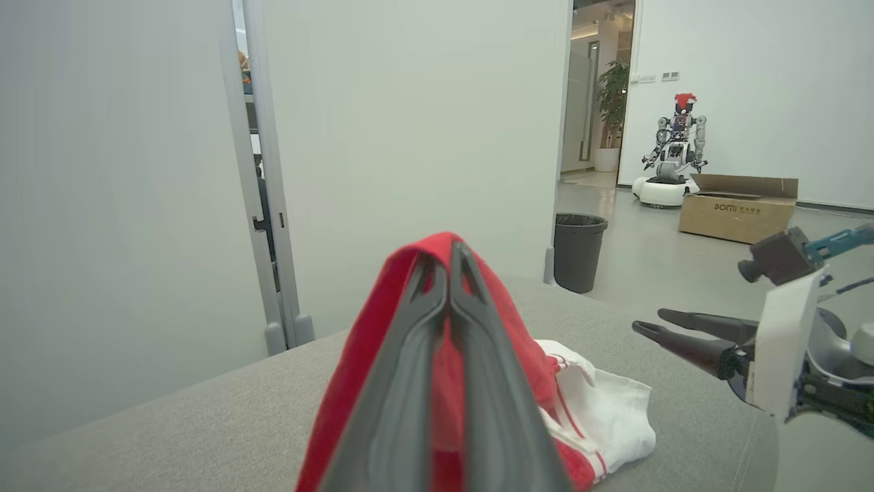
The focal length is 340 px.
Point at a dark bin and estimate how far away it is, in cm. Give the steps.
Position in the image: (578, 251)
Edges: (552, 247), (598, 256)
Apparent size = √((598 - 552)² + (256 - 247)²) = 47 px
Actual size ≈ 21.2 cm
Depth = focal length · actual size / apparent size = 340 · 21.2 / 47 = 153.4 cm
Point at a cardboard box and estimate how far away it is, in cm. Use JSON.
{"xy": [737, 207], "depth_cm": 215.7}
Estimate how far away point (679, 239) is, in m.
2.363
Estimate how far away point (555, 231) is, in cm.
141.3
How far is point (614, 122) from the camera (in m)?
4.307
